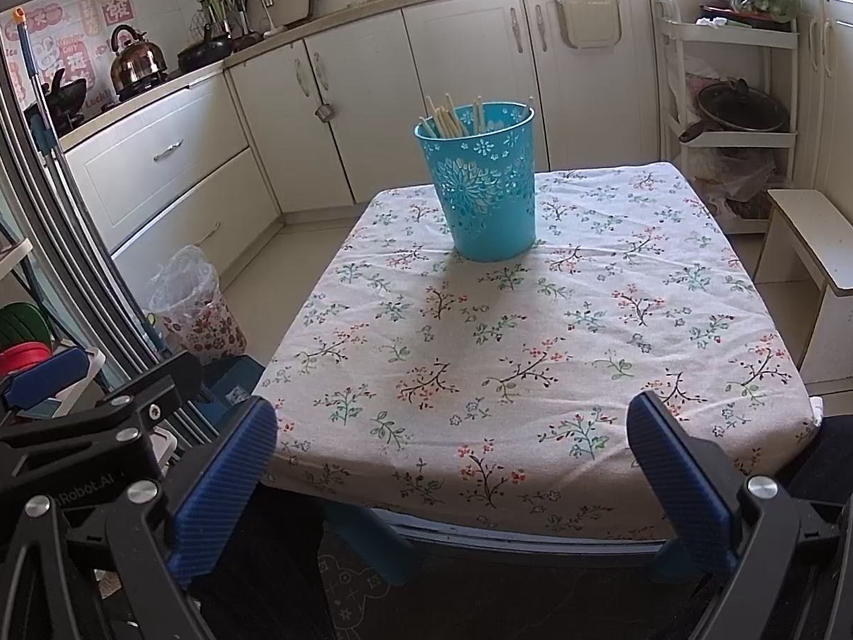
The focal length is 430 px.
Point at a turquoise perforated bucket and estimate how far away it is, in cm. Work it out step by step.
Pixel: (482, 178)
Edges: (431, 178), (533, 177)
Apparent size = √((533 - 431)² + (178 - 177)²) = 102 px
True size ≈ 11.2 cm
Depth = focal length × true size / apparent size = 430 × 11.2 / 102 = 47.2 cm
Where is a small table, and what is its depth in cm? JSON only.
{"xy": [524, 371], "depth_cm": 35.9}
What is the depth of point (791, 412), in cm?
23.9
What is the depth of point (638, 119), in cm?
118.6
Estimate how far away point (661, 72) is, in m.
1.073
